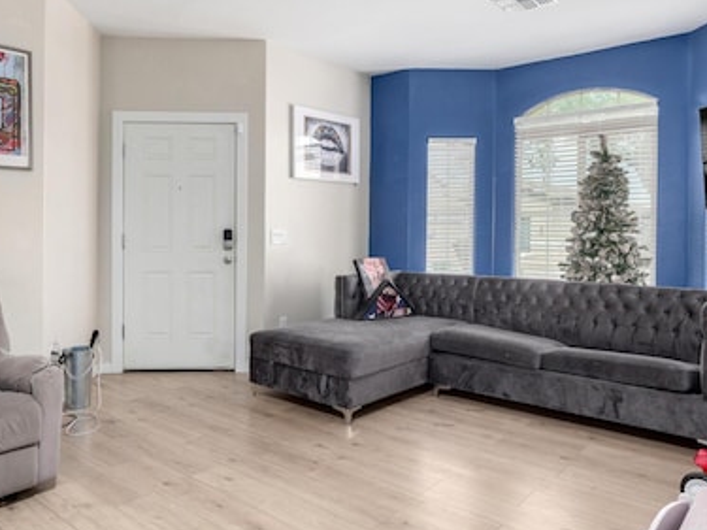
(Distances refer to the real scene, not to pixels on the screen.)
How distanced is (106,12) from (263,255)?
2207mm

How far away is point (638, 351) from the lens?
4029mm

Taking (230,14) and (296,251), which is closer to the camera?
(230,14)

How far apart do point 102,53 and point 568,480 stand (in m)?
4.45

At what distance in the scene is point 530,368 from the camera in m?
3.94

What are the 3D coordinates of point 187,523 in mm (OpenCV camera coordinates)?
(-694, 1064, 2358)

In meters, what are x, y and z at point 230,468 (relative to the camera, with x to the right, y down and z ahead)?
(-0.63, 1.03, 2.90)

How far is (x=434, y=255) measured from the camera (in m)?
5.73

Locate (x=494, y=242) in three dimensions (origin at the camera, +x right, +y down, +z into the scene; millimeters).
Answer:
(1349, -233, 5650)

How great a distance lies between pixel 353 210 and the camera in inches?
226

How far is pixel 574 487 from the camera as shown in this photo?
9.47 ft

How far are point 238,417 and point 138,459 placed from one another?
0.81m

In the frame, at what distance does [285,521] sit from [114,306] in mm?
2792

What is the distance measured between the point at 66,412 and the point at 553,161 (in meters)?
4.52

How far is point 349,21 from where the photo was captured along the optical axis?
14.0 ft

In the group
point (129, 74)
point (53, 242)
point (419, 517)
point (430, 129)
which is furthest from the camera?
point (430, 129)

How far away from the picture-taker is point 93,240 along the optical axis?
441 cm

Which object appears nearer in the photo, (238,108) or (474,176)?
(238,108)

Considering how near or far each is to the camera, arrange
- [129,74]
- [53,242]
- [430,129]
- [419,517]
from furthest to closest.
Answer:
[430,129] > [129,74] > [53,242] > [419,517]

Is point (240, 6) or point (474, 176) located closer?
point (240, 6)

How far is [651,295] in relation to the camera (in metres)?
4.07

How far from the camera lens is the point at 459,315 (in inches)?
193

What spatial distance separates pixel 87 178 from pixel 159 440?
86.8 inches
